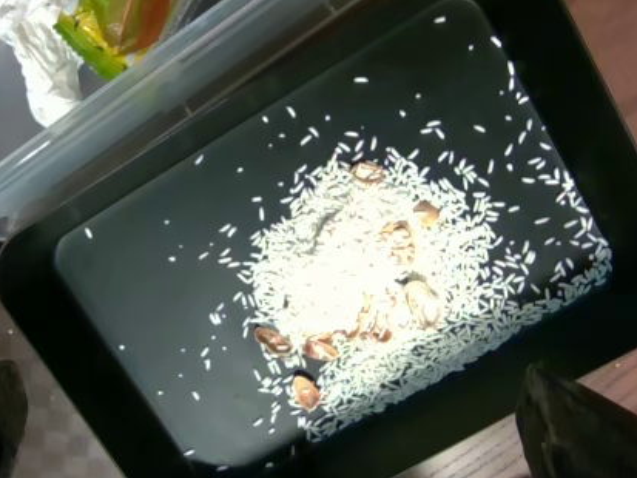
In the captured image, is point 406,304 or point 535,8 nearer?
point 535,8

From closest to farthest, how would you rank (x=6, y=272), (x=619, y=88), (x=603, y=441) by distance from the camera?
(x=603, y=441) → (x=6, y=272) → (x=619, y=88)

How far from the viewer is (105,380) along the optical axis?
25.3cm

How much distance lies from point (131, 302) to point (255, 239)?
7.4cm

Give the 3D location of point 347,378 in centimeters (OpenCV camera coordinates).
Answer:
(1.5, 7.4, 27.0)

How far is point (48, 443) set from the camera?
26.3 cm

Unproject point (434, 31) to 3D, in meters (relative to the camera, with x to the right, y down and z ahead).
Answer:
(0.055, -0.099, 0.242)

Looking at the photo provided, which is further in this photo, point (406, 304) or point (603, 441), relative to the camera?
point (406, 304)

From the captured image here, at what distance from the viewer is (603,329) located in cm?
26.0

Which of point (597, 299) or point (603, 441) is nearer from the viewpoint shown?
point (603, 441)

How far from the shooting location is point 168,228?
250mm

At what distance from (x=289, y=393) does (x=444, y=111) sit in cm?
16.6

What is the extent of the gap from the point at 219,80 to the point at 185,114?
23 millimetres

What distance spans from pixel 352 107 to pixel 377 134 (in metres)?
0.02

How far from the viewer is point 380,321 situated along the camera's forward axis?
0.27m

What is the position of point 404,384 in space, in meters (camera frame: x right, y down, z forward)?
(0.045, 0.077, 0.273)

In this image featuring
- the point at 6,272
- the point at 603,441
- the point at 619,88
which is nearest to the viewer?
the point at 603,441

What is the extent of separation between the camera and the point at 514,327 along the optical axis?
10.71 inches

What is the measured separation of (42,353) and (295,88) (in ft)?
0.58

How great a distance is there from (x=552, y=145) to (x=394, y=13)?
0.333 feet

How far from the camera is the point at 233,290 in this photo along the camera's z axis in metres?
0.26

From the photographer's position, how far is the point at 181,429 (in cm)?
27.1

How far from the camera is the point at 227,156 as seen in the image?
0.807 ft
